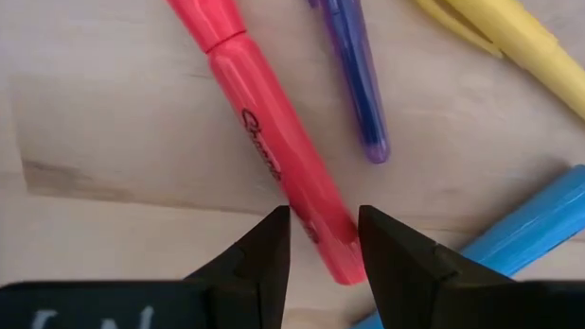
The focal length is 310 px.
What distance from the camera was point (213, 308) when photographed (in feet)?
0.119

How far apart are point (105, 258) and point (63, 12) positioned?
0.094m

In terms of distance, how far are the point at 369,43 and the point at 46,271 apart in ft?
0.528

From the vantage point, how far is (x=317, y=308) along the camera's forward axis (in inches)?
5.70

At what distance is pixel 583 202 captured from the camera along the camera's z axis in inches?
4.16

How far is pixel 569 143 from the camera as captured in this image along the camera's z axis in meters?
0.116

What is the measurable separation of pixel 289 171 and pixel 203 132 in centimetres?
3.6

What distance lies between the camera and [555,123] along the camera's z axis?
11.3 cm

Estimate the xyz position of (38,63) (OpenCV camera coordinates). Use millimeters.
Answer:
(-84, -33, 102)

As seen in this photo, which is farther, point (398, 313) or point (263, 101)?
point (263, 101)

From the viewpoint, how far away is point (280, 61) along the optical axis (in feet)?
0.340

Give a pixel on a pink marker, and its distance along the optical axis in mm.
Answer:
(277, 165), 102 mm

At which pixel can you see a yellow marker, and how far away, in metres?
(514, 43), 0.098 metres

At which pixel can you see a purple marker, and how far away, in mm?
[353, 71], 100 mm

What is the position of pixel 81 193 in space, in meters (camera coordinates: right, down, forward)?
(-0.082, 0.011, 0.120)

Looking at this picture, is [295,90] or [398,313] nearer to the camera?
[398,313]

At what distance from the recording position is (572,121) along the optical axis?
0.113 m

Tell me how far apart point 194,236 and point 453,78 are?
0.117 meters

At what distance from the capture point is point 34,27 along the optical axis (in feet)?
0.323

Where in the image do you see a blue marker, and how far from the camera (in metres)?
(523, 232), 0.111 metres

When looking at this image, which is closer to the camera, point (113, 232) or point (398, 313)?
point (398, 313)
